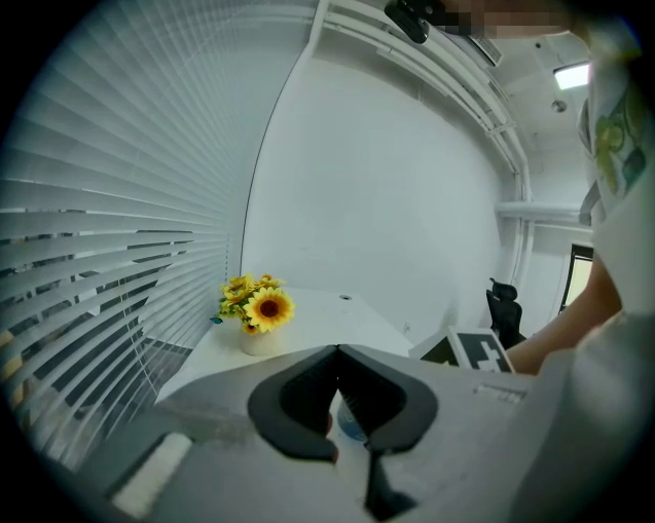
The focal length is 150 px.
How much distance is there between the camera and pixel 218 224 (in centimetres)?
40.7

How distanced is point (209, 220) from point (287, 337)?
37.7 centimetres

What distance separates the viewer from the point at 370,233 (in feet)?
2.749

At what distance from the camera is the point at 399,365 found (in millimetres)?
64

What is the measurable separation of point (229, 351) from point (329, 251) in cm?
61.9

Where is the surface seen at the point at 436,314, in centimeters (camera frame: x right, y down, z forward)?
(86.0, 42.3, 103.8)

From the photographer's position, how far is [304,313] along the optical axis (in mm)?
529

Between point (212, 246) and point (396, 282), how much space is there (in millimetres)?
941

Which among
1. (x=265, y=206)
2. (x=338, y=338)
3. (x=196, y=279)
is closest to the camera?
(x=196, y=279)

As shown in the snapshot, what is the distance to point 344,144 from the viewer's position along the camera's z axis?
2.425 feet

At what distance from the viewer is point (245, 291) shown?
0.305 meters

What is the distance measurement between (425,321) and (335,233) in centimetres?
94.2

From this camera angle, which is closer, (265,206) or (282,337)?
(282,337)

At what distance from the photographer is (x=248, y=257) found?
691 mm

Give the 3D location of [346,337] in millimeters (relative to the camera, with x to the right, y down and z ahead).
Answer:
(54, 223, 424)

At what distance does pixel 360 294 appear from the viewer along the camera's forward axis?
872mm

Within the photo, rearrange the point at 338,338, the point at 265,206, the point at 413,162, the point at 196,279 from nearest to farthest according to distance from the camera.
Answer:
the point at 196,279
the point at 338,338
the point at 265,206
the point at 413,162

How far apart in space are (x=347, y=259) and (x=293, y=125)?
30.47 inches

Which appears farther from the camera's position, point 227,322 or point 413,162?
point 413,162

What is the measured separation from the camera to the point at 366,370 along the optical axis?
66 mm

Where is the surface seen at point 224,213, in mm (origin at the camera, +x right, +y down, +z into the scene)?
(-329, -155, 434)

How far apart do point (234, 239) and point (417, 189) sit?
1.091 meters

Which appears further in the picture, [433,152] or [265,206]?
[433,152]
